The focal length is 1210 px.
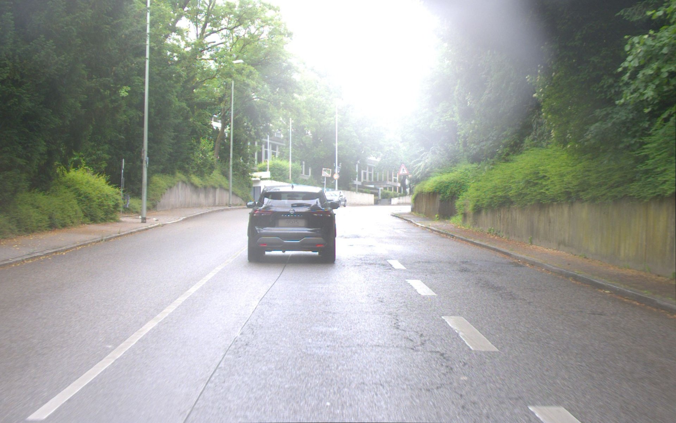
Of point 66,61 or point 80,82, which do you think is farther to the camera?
point 80,82

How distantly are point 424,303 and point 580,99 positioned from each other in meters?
11.7

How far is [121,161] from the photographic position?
58.8 metres

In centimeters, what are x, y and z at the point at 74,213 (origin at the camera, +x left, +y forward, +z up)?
(857, 3952, -21)

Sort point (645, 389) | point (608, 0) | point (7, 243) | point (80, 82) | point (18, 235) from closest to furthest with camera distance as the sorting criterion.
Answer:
point (645, 389), point (608, 0), point (7, 243), point (18, 235), point (80, 82)

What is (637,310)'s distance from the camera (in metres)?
16.0

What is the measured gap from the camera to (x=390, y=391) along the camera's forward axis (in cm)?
915

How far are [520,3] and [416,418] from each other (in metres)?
19.0

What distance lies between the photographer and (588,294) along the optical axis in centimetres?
1804

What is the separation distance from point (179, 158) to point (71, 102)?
34.6 meters

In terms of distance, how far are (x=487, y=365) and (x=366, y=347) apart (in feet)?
4.75

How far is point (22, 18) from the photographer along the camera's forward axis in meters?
28.3

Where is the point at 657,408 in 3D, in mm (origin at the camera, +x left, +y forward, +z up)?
(-2288, 8592, -1424)

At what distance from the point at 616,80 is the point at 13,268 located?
11875mm

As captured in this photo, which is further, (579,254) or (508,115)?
(508,115)

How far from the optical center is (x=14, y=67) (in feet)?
99.3

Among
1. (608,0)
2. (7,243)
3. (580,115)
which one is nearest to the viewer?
(608,0)

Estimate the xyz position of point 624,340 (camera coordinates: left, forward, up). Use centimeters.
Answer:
(-299, 1248, -136)

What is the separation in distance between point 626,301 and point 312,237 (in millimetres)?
8271

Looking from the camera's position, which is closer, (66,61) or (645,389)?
(645,389)

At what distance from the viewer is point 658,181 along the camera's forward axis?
21.5 metres

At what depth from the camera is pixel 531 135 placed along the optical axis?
4318 centimetres

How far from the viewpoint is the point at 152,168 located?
59.3m
